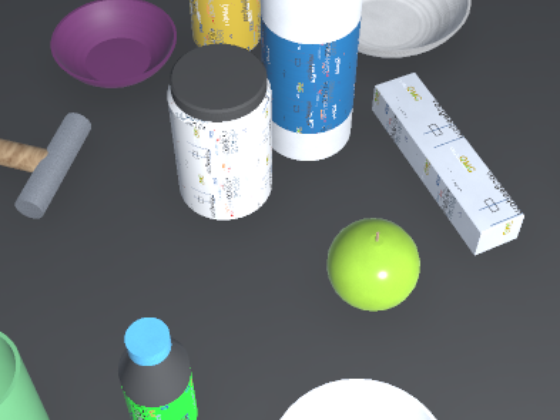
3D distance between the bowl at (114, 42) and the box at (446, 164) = 15.2 in
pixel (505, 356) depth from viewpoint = 30.5 in
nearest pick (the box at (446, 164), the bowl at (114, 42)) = the box
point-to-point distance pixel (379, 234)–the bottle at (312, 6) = 7.6 in
